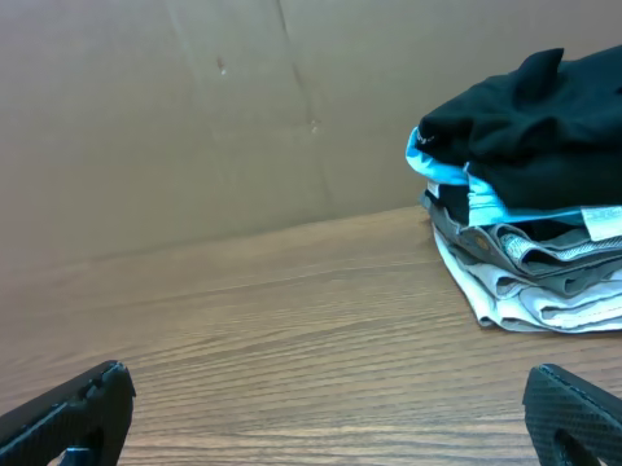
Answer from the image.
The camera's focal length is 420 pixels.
> What's the straight distance from the point at (324, 310) over to the point at (253, 170)?
A: 28.3 centimetres
B: 7.9 centimetres
C: 14.9 centimetres
D: 53.6 centimetres
A
> At what distance from the camera does the point at (82, 115) appear?
A: 63.6 centimetres
B: 33.3 centimetres
C: 231.4 centimetres
D: 121.3 centimetres
A
> Who's farther from the camera here, the point at (253, 170) or the point at (512, 324)?
A: the point at (253, 170)
B: the point at (512, 324)
A
> What is the distance between the camera and the point at (512, 299)?
A: 70.4 centimetres
B: 142.5 centimetres
C: 34.8 centimetres
C
> Is the point at (276, 60) more remote from the camera than the point at (324, 310)?
A: No
B: Yes
B
